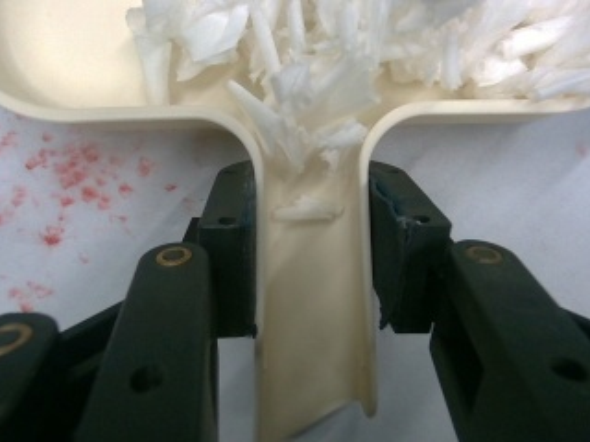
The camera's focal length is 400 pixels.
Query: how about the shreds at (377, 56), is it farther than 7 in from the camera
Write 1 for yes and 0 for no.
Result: 0
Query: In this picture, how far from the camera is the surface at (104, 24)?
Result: Roughly 0.10 m.
